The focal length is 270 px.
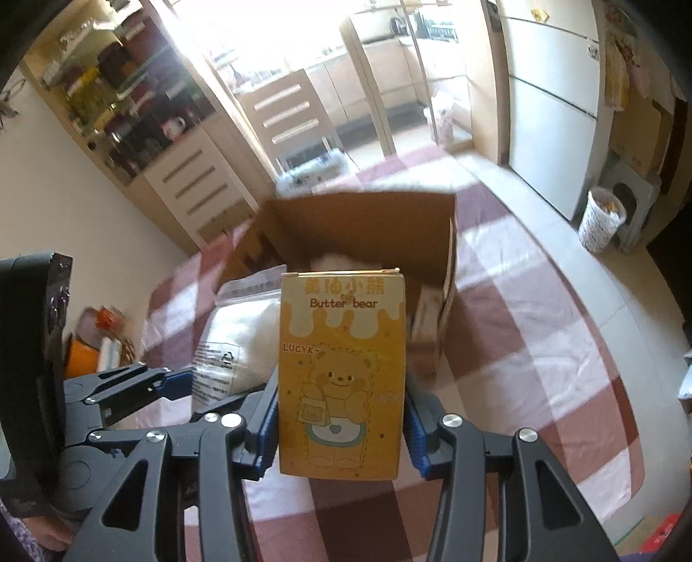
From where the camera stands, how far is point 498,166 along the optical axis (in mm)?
1384

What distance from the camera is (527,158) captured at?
1.11m

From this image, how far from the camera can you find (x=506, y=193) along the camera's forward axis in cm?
126.7

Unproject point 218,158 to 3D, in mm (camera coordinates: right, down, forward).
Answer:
(-536, -619, 966)

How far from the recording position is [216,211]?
1.12m

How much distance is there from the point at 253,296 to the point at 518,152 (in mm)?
1755

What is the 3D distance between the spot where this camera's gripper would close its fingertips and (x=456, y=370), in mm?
224

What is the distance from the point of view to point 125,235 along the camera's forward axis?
0.92 metres

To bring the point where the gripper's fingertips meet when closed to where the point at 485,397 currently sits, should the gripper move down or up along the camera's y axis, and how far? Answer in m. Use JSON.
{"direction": "down", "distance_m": 0.081}

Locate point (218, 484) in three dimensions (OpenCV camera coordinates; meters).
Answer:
(-0.031, 0.047, 0.050)

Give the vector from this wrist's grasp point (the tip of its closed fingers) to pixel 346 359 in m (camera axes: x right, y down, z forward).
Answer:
(0.001, -0.015, -0.038)

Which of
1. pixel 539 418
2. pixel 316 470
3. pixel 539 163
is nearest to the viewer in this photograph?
pixel 316 470

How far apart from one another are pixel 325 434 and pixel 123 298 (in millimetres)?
1173

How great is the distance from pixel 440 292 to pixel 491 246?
13.5 centimetres

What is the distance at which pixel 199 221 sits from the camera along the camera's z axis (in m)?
1.13

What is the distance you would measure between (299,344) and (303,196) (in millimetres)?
237

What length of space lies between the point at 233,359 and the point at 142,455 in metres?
0.08

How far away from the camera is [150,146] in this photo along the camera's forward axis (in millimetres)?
845

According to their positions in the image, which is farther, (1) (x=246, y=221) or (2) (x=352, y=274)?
(1) (x=246, y=221)

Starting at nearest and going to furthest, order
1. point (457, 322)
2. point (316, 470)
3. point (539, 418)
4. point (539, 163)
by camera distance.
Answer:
point (316, 470) → point (539, 418) → point (457, 322) → point (539, 163)

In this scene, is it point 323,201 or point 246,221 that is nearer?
point 323,201

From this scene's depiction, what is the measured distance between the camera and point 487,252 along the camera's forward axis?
0.35 m

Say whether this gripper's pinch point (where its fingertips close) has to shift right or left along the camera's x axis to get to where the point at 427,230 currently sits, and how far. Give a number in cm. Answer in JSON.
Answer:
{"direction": "right", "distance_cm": 9.3}

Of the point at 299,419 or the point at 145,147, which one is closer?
the point at 299,419

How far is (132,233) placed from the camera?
0.97 metres

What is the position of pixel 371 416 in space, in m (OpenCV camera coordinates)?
(0.011, 0.042, 0.088)

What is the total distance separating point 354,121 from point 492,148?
38.19 inches
